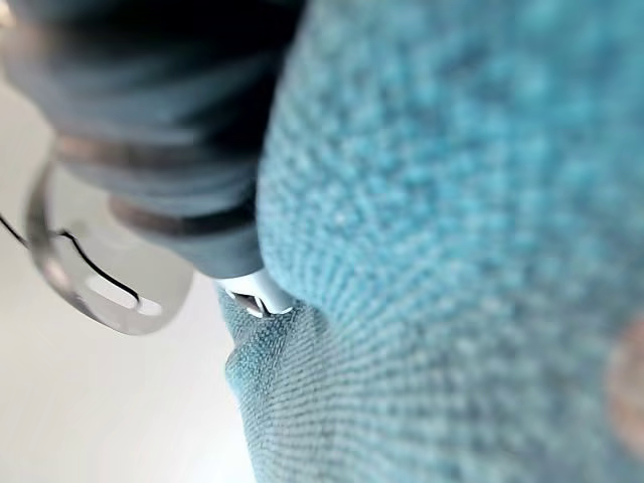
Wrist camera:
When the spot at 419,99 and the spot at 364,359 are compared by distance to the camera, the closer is the spot at 419,99.
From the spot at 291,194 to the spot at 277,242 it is 0.6 inches.
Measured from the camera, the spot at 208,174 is 2.5 inches away.
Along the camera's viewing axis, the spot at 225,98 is 2.2 inches out.
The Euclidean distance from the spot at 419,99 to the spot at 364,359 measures 1.8 inches.
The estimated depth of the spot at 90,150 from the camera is 2.4 inches.
